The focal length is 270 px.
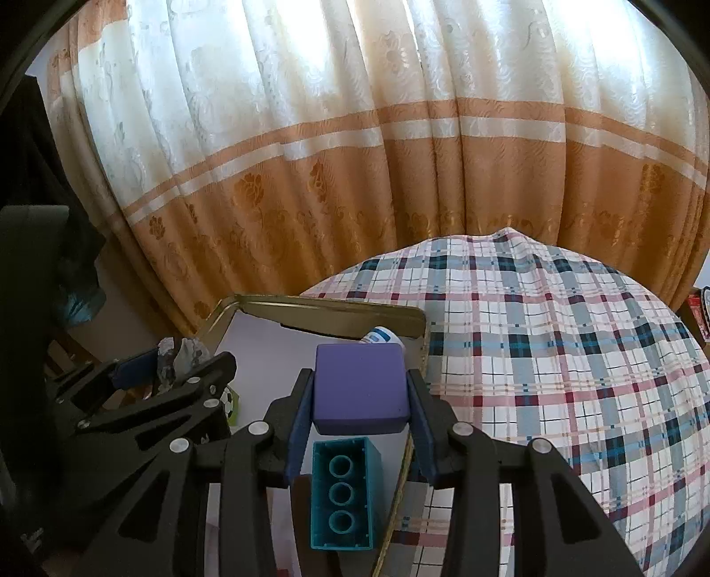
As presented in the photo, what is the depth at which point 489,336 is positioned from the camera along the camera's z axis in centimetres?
22.3

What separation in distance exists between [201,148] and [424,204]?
0.487 meters

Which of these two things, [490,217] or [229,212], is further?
[229,212]

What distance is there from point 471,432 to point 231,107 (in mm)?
648

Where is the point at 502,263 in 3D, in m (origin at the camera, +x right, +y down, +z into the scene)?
(0.165, -0.048, 0.278)

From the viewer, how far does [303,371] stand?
113mm

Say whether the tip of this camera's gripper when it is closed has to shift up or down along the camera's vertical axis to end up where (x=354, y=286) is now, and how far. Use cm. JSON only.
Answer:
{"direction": "up", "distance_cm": 5.8}

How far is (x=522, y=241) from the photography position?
0.289m

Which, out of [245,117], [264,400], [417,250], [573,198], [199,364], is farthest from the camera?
[245,117]

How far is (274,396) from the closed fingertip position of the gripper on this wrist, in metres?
0.114

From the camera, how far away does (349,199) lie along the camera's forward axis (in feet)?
1.755

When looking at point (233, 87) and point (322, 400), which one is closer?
point (322, 400)

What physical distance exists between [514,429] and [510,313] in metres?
0.114

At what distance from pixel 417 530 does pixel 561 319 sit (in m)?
0.222

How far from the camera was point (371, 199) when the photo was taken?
493 mm

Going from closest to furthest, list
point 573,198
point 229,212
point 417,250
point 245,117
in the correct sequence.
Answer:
point 417,250 < point 573,198 < point 245,117 < point 229,212

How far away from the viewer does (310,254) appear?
70.3 cm

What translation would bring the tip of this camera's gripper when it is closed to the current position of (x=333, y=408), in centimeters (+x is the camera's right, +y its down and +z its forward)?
(-1.1, 0.3, -2.8)

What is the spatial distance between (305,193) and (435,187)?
9.54 inches

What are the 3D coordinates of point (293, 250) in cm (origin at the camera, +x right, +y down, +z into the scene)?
(-16.9, -14.3, 69.1)

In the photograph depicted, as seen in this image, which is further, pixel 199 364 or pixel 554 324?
pixel 554 324

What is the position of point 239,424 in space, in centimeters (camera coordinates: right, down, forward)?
(-9.7, 9.7, 19.3)

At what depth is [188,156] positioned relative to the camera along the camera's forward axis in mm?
489

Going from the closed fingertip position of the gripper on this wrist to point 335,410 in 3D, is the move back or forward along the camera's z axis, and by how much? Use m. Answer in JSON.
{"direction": "back", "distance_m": 0.029}

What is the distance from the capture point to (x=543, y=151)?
12.10 inches

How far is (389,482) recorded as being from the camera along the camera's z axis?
5.67 inches

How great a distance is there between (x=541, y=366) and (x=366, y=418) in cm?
17.8
